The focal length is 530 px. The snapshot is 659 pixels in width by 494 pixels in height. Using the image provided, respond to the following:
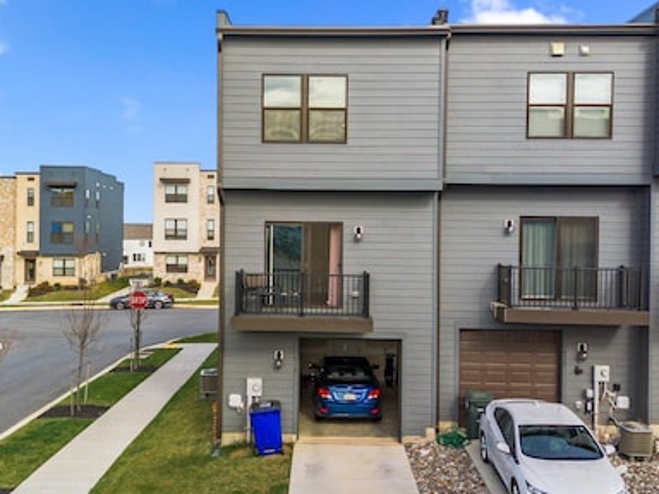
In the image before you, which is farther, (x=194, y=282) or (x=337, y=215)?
(x=194, y=282)

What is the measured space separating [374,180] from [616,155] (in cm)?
535

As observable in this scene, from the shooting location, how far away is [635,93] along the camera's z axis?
38.6ft

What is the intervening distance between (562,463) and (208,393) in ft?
29.1

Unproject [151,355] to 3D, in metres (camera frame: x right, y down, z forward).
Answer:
(-7.16, 4.37, 20.92)

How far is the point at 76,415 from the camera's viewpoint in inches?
517

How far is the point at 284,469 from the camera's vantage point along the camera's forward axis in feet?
32.9

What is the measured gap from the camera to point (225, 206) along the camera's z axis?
1144 centimetres

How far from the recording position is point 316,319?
10.8 m

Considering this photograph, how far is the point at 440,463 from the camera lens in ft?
33.9

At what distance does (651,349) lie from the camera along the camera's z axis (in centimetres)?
1177

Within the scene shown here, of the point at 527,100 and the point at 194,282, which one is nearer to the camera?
the point at 527,100

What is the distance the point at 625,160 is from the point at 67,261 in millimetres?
43471

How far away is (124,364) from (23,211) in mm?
31272

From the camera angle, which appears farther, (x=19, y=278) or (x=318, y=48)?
(x=19, y=278)

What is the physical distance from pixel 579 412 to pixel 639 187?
16.8ft

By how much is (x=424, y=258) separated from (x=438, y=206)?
122 cm

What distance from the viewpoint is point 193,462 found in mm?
10331

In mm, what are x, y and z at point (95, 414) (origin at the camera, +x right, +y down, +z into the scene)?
(-6008, 4274, 13291)

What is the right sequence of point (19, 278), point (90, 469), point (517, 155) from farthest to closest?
1. point (19, 278)
2. point (517, 155)
3. point (90, 469)

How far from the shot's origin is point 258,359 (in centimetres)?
1144

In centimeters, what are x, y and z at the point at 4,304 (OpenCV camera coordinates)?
(-2413, 425, 3810)

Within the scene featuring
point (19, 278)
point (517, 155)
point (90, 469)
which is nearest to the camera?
point (90, 469)
